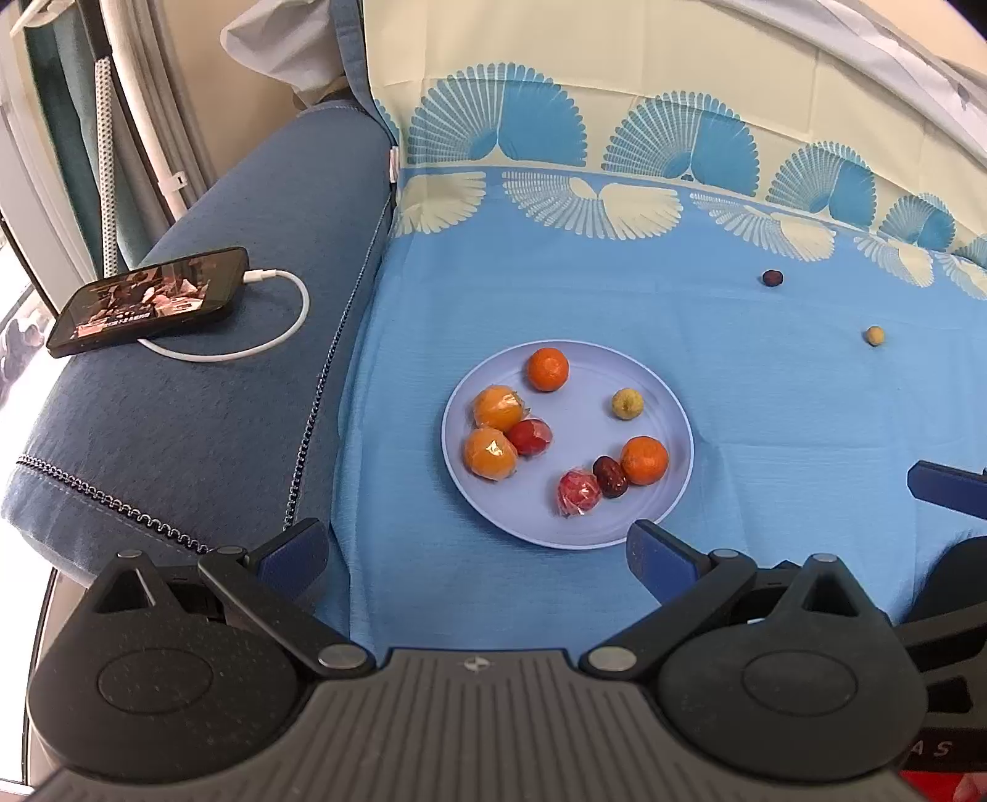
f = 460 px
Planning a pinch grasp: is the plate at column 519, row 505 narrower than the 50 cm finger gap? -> Yes.
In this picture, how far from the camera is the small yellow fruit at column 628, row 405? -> Around 37.0 cm.
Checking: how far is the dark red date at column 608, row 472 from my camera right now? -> Around 33.0 cm.
